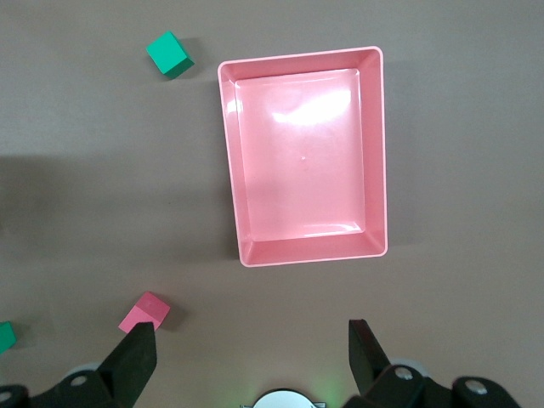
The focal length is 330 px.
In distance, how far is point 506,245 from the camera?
629 millimetres

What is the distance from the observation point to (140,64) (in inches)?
22.53

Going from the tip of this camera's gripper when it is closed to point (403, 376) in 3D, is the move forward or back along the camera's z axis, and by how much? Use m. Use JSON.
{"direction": "back", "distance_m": 0.063}

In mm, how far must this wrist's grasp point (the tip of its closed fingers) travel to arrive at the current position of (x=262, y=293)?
513

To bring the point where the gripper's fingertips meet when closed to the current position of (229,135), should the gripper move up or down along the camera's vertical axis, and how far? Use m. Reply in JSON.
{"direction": "up", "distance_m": 0.168}

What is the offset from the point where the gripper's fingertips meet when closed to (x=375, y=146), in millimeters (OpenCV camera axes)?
(175, -155, 368)

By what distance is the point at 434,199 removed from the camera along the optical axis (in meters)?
0.61

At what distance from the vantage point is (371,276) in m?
0.65

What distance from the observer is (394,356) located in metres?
0.69

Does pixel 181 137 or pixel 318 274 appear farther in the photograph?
pixel 318 274

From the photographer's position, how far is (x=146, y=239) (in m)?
0.64

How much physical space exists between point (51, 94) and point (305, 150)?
1.538 feet

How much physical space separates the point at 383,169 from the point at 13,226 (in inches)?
27.67

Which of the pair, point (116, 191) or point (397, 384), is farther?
point (116, 191)

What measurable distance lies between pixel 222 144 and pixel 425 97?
1.212ft

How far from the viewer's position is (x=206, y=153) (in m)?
0.60

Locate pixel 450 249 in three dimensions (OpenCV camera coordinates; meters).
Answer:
(0.341, 0.085, 0.633)

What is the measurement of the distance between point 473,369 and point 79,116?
935 millimetres

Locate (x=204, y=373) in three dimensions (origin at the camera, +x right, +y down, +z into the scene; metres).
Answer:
(-0.150, 0.364, 0.707)

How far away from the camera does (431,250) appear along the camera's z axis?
0.64m

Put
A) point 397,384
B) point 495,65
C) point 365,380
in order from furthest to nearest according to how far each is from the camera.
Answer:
1. point 495,65
2. point 365,380
3. point 397,384

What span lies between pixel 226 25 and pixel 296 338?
61.2cm

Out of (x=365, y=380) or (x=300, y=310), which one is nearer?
(x=365, y=380)

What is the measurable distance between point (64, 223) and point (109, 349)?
0.29 metres

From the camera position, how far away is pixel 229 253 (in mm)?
645

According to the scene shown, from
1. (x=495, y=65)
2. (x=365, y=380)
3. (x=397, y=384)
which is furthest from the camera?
(x=495, y=65)

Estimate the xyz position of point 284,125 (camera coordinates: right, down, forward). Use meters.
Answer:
(0.019, -0.143, 0.588)
